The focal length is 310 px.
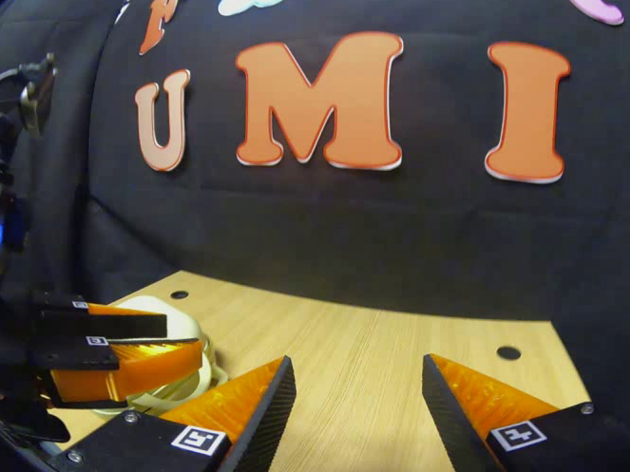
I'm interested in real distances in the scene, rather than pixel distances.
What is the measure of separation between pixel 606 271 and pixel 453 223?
376mm

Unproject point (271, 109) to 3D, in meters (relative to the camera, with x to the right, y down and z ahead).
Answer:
(-0.095, -0.288, 0.567)

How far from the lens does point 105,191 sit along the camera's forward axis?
0.906m

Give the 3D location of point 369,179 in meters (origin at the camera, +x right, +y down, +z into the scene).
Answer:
(0.098, -0.117, 0.546)

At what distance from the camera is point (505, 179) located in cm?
44.4

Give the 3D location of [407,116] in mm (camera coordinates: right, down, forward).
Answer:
(154, -235, 471)

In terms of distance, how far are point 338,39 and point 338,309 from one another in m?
0.670

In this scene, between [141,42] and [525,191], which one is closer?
[525,191]

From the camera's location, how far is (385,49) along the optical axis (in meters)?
0.443

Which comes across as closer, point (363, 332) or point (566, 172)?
point (566, 172)

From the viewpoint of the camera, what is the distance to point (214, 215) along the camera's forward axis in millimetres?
738

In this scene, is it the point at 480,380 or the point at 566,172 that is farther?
the point at 566,172

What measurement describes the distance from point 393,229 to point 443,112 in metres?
0.266

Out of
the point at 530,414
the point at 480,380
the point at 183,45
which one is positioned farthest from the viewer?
the point at 183,45

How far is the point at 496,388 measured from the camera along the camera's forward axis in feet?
0.310

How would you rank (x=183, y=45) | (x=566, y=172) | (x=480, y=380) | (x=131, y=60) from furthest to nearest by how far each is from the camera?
1. (x=131, y=60)
2. (x=183, y=45)
3. (x=566, y=172)
4. (x=480, y=380)

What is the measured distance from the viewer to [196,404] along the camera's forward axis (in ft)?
0.329

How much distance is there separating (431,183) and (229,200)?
1.490 feet

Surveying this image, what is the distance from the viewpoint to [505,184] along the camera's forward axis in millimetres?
448

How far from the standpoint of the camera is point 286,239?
0.689m

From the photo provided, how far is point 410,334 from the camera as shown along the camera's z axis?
0.590 m

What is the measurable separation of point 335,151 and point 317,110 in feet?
0.318

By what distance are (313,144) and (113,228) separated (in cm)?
79.9
